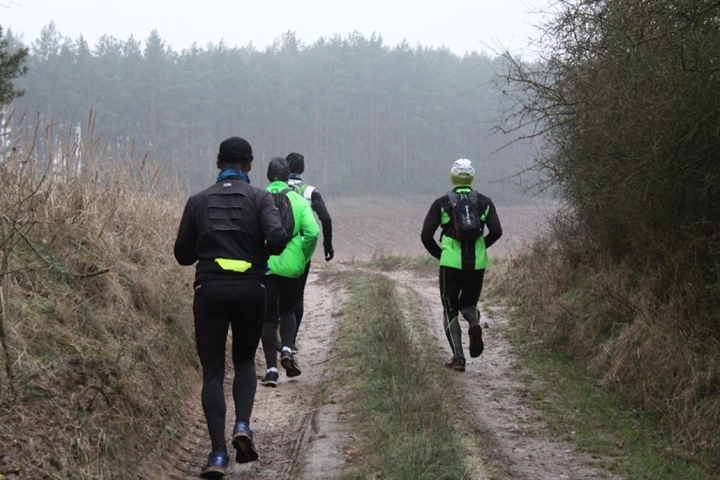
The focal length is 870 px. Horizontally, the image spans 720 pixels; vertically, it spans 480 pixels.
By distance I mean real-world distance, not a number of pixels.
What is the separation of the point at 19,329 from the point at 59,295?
100 centimetres

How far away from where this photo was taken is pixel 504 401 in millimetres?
8078

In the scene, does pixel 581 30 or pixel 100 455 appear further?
pixel 581 30

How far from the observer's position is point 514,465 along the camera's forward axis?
6.12 meters

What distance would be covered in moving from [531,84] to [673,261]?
3060 millimetres

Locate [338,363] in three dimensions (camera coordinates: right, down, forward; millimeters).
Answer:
(-222, 1277, 9008)

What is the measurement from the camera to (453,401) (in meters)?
7.67

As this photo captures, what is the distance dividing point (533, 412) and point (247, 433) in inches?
122

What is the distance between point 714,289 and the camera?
7469 millimetres

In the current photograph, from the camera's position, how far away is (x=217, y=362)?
5.62 metres

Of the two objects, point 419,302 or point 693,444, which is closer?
point 693,444

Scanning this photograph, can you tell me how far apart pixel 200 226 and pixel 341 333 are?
18.4ft

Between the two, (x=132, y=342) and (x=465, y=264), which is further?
(x=465, y=264)

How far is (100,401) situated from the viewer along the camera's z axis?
5.62 m

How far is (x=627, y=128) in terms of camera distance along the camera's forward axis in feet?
25.1

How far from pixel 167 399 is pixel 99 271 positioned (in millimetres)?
1436

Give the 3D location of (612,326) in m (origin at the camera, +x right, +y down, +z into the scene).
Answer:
(2.68, 0.92, 9.29)

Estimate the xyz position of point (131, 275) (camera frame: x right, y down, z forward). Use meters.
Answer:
(-2.24, 0.35, 8.55)

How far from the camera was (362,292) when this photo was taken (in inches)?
582

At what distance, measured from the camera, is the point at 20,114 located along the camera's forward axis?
27.4 feet

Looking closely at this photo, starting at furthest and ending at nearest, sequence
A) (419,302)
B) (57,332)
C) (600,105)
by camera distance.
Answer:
(419,302)
(600,105)
(57,332)

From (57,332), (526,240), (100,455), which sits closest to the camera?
(100,455)

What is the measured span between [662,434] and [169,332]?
4.59 meters
